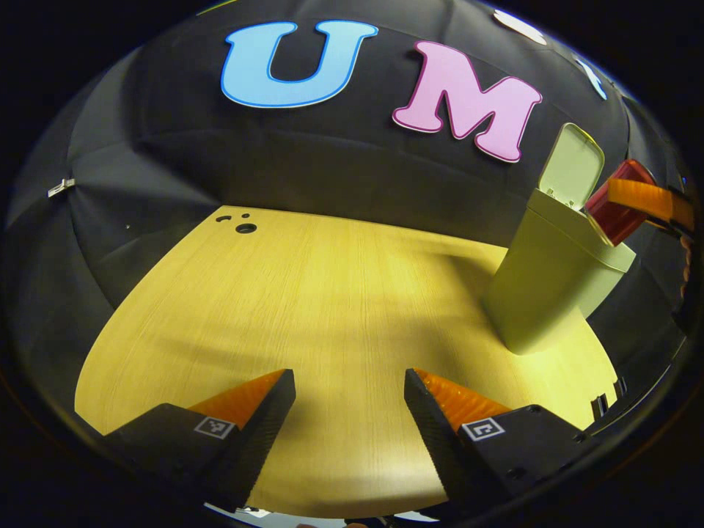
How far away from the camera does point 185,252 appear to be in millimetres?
417

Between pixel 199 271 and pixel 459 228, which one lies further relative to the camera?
pixel 459 228

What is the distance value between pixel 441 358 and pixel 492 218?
47.8 cm

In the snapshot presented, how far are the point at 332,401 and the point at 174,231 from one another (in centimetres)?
64.7

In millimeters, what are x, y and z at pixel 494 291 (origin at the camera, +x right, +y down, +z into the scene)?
(284, 60, 404)

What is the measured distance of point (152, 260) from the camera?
50.2cm

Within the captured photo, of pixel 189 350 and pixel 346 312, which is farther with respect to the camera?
pixel 346 312

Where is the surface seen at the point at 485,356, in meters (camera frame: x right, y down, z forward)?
(0.227, 0.174, 0.322)

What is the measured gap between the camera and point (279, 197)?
578mm

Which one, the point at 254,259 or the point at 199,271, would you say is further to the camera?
the point at 254,259

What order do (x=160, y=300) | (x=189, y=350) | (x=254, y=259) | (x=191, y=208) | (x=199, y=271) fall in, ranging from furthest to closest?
(x=191, y=208) → (x=254, y=259) → (x=199, y=271) → (x=160, y=300) → (x=189, y=350)

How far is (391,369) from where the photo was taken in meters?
0.287

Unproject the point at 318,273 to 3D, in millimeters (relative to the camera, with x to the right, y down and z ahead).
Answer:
(-63, 20, 443)

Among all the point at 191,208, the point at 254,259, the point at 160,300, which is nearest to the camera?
the point at 160,300

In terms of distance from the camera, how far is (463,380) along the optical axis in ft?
0.918

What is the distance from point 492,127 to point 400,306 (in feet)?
1.718

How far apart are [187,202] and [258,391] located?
2.099 ft

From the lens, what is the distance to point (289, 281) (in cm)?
40.8

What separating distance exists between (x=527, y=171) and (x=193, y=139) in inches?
33.25

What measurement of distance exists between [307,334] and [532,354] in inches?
17.04

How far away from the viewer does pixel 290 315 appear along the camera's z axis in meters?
0.340

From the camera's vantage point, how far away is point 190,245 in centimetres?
44.0

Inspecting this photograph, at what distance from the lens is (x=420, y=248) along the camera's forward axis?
60.3 centimetres
